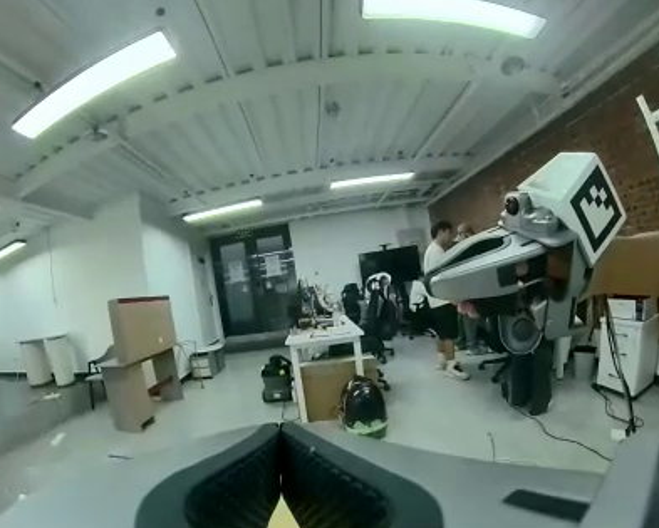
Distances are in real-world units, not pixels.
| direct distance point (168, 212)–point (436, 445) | 4.38 m. |
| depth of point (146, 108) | 1.62 m. |
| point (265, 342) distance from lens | 4.65 m. |
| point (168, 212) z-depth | 3.48 m. |
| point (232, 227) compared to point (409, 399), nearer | Point (409, 399). |
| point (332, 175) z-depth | 3.83 m. |
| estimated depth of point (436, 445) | 1.46 m. |
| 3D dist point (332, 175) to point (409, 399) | 3.14 m. |
